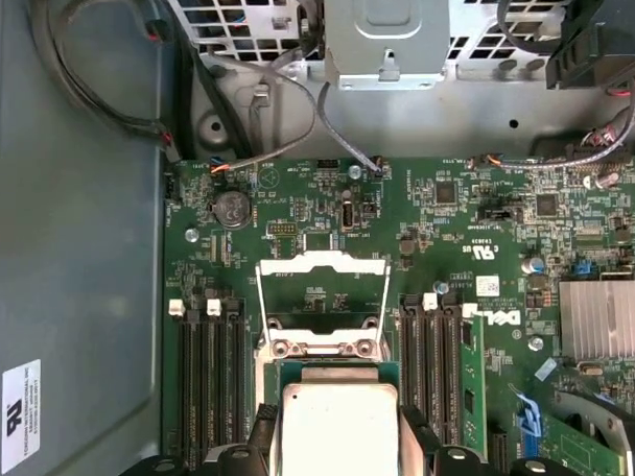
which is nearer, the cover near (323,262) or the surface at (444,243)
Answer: cover near (323,262)
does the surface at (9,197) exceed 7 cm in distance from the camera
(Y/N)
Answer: Y.
